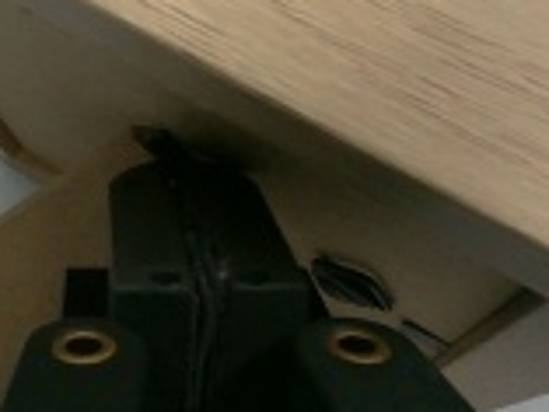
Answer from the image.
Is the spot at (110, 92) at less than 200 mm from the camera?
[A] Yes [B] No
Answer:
A
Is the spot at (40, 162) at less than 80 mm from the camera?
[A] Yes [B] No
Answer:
B
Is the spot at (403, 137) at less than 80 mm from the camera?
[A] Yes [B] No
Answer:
A
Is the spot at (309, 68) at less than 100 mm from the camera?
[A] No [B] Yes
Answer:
B
